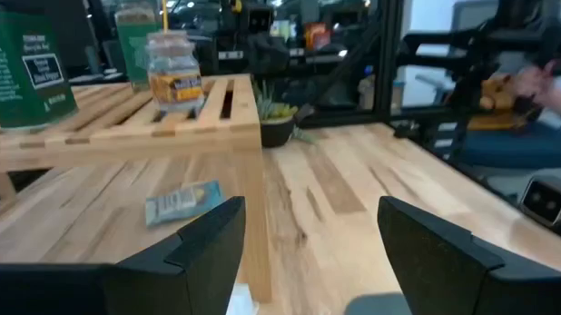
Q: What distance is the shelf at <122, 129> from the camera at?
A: 198 millimetres
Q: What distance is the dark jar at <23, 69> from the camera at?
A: 196 millimetres
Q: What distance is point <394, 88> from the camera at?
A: 719 millimetres
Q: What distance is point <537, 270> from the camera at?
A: 54 millimetres
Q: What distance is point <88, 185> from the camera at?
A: 485 millimetres
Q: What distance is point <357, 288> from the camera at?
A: 273 millimetres
